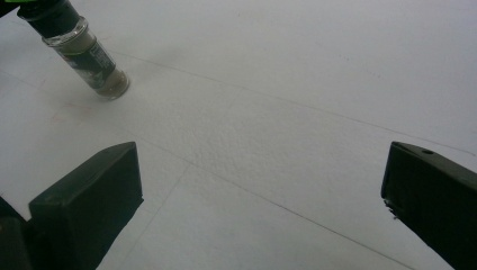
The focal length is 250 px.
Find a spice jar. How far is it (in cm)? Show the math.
Pixel: (84, 51)
Endpoints: (63, 57), (90, 31)
Size in the image = √((90 − 63)² + (57 − 31)²) = 37 px
Physical size ≈ 3.4 cm
Distance from the camera = focal length × physical size / size in the image = 250 × 3.4 / 37 = 23.0 cm
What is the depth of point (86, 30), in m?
0.222
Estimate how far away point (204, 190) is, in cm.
19.5
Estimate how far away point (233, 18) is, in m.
0.320
